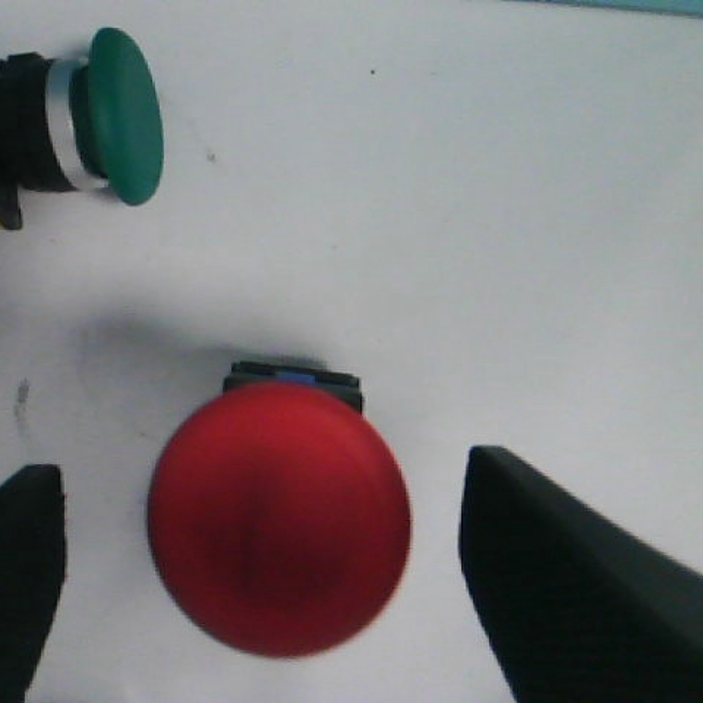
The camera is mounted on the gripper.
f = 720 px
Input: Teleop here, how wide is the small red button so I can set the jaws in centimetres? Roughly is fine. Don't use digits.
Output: Four centimetres.
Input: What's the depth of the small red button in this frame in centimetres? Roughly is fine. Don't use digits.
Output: Eleven centimetres.
